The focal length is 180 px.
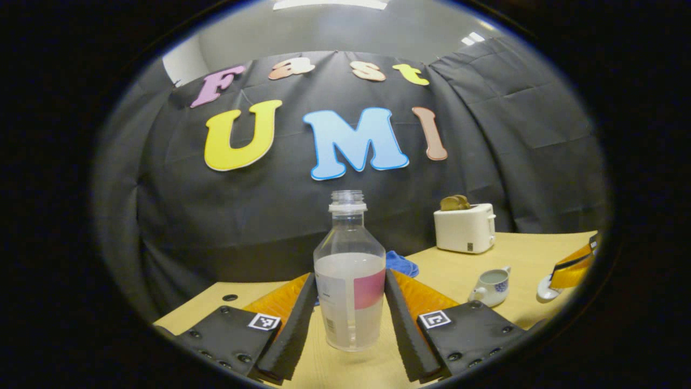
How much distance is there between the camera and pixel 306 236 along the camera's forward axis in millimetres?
542

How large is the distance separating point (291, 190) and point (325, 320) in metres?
0.475

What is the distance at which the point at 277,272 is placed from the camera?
0.527 meters

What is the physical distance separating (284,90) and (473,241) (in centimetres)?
98.6

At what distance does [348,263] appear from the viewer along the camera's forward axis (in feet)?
0.368

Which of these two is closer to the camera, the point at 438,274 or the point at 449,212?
the point at 438,274

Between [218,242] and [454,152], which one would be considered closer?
[218,242]

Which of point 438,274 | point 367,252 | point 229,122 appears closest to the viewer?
point 367,252

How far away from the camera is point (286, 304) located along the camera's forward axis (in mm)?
84

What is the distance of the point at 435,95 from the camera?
780mm

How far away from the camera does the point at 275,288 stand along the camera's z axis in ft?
1.579

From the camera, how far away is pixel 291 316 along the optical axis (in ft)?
0.234

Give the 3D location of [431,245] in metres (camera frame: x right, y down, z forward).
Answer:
(0.369, 0.236, 0.646)

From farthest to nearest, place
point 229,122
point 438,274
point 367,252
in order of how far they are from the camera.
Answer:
point 229,122, point 438,274, point 367,252

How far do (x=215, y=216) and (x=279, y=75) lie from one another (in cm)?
77.2

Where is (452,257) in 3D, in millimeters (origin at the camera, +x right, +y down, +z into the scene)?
(370, 240, 480)

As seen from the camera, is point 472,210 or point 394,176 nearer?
point 472,210

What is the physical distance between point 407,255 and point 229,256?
681 millimetres

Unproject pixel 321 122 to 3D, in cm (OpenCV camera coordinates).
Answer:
(-8.7, -30.7, 57.2)

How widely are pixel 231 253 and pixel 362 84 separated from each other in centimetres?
97.8

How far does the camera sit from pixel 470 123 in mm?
802

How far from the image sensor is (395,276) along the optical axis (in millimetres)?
122

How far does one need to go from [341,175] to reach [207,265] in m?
0.670
